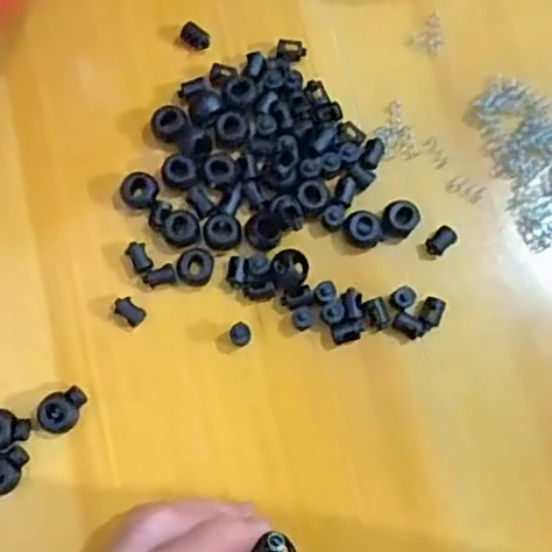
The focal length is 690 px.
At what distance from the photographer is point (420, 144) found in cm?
34.3

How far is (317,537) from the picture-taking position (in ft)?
1.006

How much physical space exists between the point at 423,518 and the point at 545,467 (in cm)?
6.2

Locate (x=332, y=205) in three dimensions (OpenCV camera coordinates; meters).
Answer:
(0.026, -0.033, 0.324)

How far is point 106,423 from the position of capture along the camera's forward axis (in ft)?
1.030

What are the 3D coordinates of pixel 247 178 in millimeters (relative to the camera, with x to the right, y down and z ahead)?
(-14, -47, 331)

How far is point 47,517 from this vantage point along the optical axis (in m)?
0.306

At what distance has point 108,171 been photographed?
1.103 ft

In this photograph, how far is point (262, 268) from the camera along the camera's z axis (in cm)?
31.8

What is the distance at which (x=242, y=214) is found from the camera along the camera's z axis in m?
0.329

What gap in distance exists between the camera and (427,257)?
0.330 metres

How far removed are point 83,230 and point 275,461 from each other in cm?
14.1

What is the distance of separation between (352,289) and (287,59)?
11.9cm

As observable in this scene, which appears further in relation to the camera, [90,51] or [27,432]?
[90,51]

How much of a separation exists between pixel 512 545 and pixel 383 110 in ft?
0.688

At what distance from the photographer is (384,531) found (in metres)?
0.309

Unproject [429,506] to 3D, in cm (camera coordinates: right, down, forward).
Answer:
(6.8, 10.2, 31.2)

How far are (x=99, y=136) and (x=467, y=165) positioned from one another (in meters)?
0.181

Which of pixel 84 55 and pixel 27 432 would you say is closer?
pixel 27 432

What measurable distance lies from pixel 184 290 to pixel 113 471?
0.087 m
